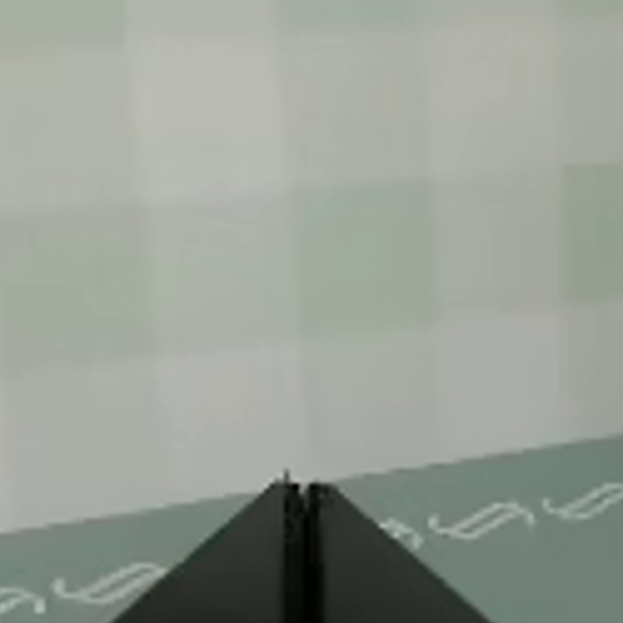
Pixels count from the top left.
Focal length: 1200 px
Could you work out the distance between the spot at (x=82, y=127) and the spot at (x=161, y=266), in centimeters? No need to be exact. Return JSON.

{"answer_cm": 4}

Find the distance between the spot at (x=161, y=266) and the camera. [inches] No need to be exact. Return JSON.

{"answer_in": 12}

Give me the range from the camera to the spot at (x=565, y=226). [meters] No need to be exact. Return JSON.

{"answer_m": 0.33}

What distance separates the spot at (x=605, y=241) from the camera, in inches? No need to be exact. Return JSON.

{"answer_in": 13}

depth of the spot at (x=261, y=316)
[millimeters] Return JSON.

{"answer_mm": 315}

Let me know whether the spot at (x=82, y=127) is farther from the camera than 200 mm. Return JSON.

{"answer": true}

